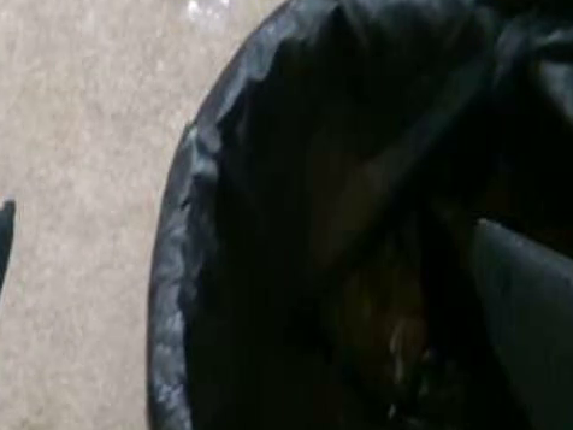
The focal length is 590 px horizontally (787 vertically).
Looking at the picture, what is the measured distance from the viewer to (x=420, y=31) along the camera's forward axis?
0.25 metres

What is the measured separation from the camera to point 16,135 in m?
0.50

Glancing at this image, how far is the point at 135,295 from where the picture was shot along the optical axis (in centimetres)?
46.0

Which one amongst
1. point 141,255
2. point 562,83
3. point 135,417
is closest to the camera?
point 562,83

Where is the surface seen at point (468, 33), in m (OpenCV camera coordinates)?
(0.074, -0.056, 0.259)

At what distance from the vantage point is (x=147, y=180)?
1.668ft

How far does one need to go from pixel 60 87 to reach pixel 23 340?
197mm

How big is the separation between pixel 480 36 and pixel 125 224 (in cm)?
31.8

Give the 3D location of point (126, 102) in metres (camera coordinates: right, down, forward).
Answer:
(-0.151, -0.079, 0.541)

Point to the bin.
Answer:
(220, 311)

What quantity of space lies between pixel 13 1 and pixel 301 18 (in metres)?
0.46

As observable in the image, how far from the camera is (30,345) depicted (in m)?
0.43

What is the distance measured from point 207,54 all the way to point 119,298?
0.22m

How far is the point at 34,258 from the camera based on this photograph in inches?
18.00

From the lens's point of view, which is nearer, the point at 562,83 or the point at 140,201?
the point at 562,83

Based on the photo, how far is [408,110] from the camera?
0.27 m

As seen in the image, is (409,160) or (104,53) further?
(104,53)

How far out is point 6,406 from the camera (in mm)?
404
